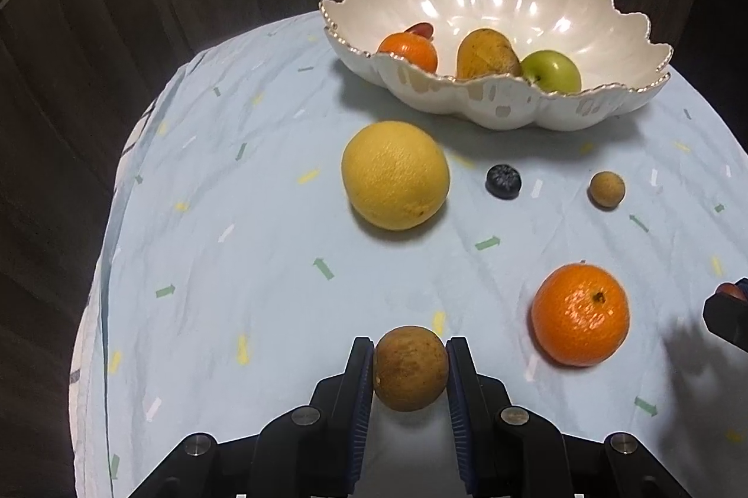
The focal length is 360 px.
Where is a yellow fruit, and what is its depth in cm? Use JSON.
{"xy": [395, 173], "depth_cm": 16.5}
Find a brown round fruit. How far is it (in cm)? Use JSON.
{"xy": [411, 365], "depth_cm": 10.1}
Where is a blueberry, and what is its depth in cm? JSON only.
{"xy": [503, 181], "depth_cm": 20.3}
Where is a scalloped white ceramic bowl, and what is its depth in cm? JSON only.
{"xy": [533, 7], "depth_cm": 30.4}
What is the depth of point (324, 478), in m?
0.061
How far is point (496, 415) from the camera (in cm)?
7.5
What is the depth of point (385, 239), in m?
0.197
